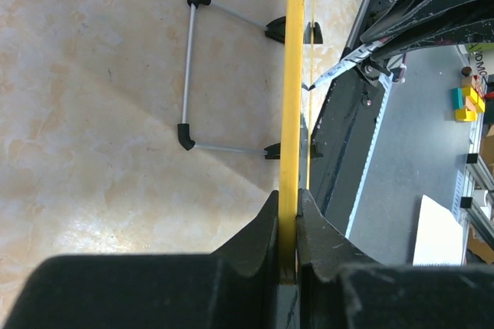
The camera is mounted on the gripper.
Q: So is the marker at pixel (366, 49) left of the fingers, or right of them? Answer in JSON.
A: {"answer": "right"}
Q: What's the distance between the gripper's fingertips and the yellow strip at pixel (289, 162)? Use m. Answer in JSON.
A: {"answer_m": 0.040}
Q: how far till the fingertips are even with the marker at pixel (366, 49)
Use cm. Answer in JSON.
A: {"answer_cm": 15.5}
